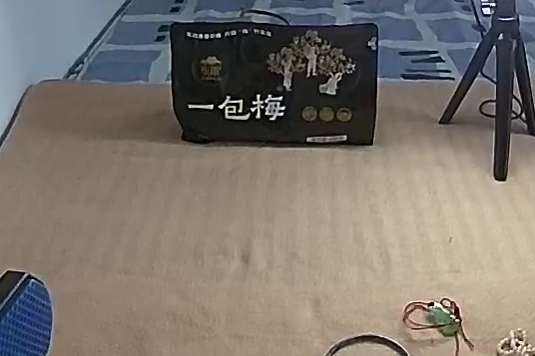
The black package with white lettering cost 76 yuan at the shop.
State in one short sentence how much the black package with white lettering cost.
It cost 76 yuan.

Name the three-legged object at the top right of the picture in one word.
Tripod

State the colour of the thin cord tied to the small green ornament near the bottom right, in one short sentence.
The cord is red.

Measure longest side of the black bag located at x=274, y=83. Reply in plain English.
Tip to tip, the black bag located at x=274, y=83 measures about 0.238 m.

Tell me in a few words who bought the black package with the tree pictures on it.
Can't tell from the photo.

